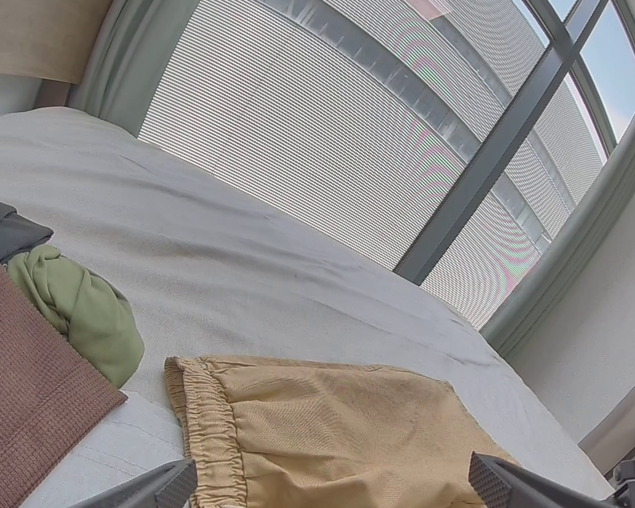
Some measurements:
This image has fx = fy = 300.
- point column 105, row 201 distance from lens: 38.8 cm.
- estimated depth of point column 441, row 348: 67.8 cm.
- point column 94, row 486 depth (from camera): 8.8 cm.
- measured depth of point column 446, row 363: 60.1 cm.
